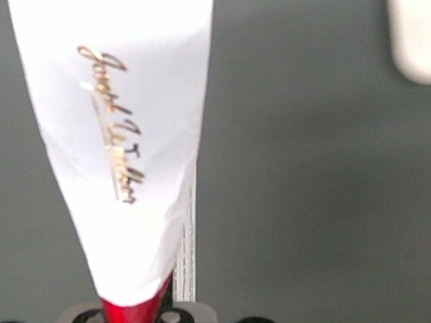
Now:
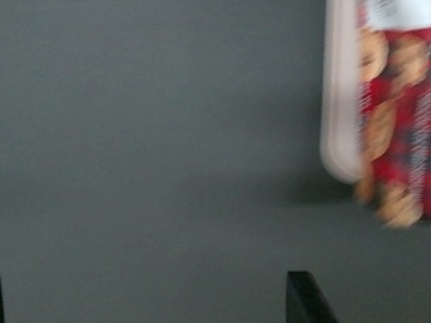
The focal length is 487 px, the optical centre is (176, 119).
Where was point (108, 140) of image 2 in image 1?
hidden
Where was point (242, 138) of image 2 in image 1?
[313, 58]
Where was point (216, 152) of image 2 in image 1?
[289, 77]
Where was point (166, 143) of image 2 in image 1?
[236, 78]
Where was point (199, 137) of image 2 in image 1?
[270, 65]
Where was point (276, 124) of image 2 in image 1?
[345, 37]
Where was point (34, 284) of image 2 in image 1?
hidden
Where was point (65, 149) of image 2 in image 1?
hidden
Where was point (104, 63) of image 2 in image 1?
hidden
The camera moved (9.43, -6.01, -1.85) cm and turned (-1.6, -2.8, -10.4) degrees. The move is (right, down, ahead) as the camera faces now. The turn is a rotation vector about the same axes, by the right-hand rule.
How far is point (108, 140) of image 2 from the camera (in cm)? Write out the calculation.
Match in image 1: hidden, so can't triangulate
Depth ~ 47.2 cm
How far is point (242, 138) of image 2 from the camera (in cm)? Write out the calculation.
Match in image 1: (313, 58)
Lens distortion: small
With the camera's turn undone = (313, 58) rotated by (1.6, 2.8, 10.4) degrees = (350, 72)
Parallax in x = 350 - 242 = 108 px
Pixels from centre = 350 - 176 = 174 px
Depth = (focal length * move right - pixels from centre * move ahead) / parallax = (487 * 9.43 - 174 * (-1.85)) / 108 = (4592.41 - (-321.9)) / 108 = 4914.31 / 108 = 45.5 cm
